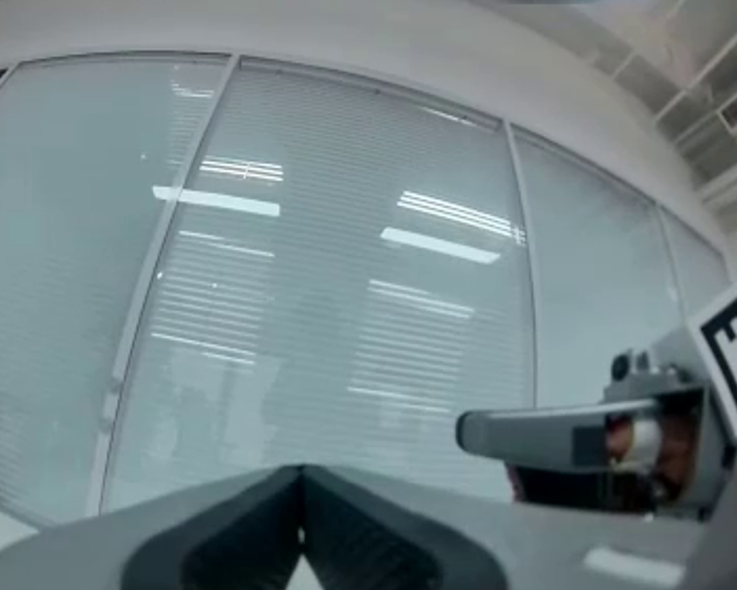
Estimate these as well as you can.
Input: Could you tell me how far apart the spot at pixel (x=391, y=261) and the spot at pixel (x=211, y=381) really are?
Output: about 57.5 cm
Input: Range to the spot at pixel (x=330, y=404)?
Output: about 73.2 cm
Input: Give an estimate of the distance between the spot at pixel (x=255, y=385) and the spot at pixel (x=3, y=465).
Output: about 72.5 cm
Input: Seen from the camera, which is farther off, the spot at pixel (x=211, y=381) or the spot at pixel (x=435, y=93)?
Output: the spot at pixel (x=435, y=93)
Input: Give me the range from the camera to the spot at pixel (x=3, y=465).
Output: about 38.7 cm
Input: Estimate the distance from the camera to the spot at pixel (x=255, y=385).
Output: about 68.9 cm
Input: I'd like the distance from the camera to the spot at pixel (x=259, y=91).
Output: about 97.9 cm
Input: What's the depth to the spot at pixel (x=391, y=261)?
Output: about 90.3 cm
